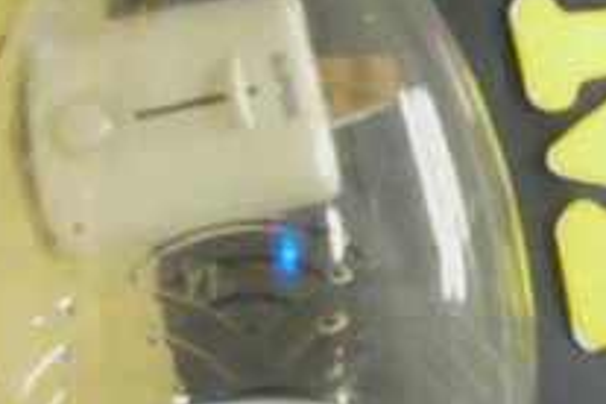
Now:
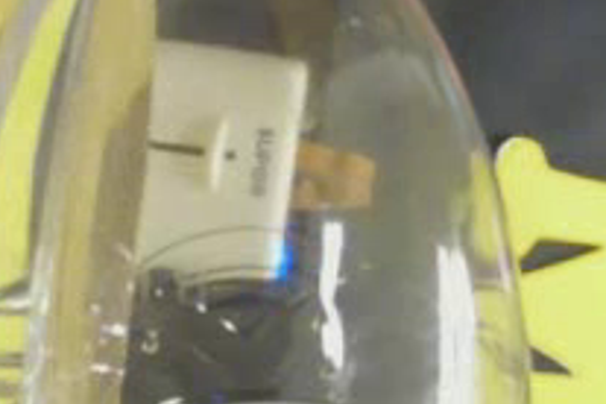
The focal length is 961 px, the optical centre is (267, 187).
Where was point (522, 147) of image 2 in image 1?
[531, 1]
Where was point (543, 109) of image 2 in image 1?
out of view
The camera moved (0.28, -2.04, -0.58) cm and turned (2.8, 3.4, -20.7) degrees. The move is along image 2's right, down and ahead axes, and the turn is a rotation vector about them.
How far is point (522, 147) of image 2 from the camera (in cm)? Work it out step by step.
Match in image 1: (531, 1)
Lens distortion: too large to triangulate
Estimated depth ≈ 87.6 cm
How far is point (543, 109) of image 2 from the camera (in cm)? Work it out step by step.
Match in image 1: out of view, so can't triangulate
Estimated depth ≈ 88.0 cm
